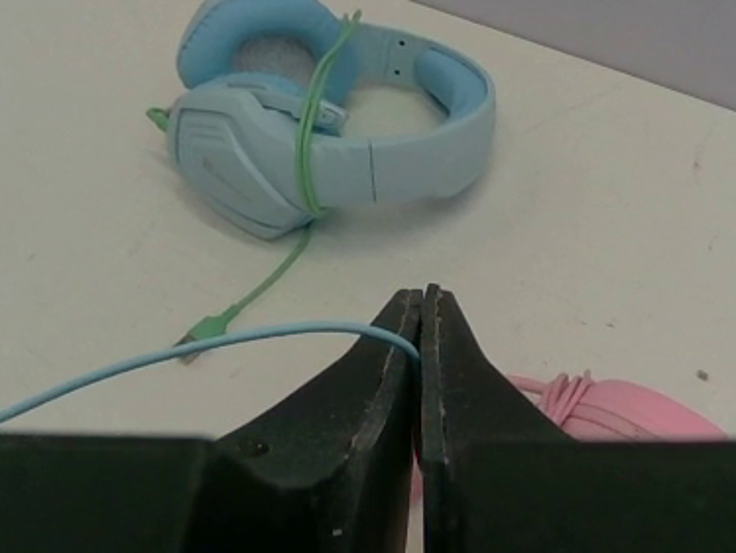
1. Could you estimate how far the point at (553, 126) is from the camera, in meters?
around 0.53 meters
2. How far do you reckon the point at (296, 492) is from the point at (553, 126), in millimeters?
around 515 millimeters
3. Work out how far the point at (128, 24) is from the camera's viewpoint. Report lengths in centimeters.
around 66 centimeters
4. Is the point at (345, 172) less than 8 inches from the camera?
no
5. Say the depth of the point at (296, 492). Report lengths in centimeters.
around 4 centimeters
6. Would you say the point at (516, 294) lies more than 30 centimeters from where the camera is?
yes
